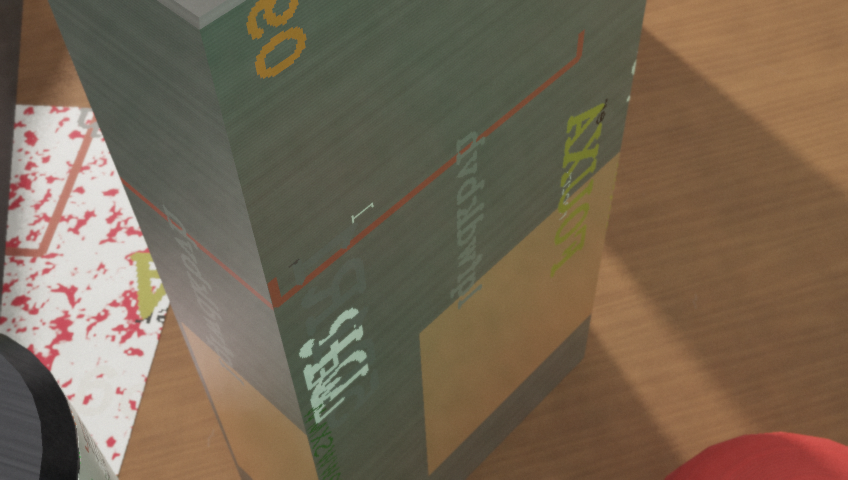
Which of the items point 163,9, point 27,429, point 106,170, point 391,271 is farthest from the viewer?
point 106,170

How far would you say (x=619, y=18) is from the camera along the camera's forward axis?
19.1 cm

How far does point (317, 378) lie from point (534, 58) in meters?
0.07

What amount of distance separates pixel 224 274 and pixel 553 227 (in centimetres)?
8.6

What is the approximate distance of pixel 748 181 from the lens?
34.0cm

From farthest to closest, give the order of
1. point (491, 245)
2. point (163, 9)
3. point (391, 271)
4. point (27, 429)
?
point (491, 245) → point (391, 271) → point (27, 429) → point (163, 9)

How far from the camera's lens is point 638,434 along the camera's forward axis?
28.4 cm

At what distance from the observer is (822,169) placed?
34.2 cm

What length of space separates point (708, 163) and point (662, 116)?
0.085ft

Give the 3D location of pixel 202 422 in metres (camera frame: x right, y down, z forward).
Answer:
(-0.063, 0.052, 0.291)

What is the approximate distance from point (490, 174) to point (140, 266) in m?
0.17

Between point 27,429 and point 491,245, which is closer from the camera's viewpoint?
point 27,429

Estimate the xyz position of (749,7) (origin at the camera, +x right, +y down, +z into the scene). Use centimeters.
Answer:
(12.6, -9.0, 39.4)

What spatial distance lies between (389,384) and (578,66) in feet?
0.24

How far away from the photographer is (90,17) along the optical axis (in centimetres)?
13.4

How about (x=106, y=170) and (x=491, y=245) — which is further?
(x=106, y=170)

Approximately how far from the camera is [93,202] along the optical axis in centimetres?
34.3

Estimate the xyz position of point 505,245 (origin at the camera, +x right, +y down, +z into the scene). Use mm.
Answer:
(17, 1, 209)

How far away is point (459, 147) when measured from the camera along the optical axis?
0.17 meters

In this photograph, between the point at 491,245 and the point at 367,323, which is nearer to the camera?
the point at 367,323

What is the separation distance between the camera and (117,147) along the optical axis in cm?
16.2

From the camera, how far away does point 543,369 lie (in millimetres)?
275
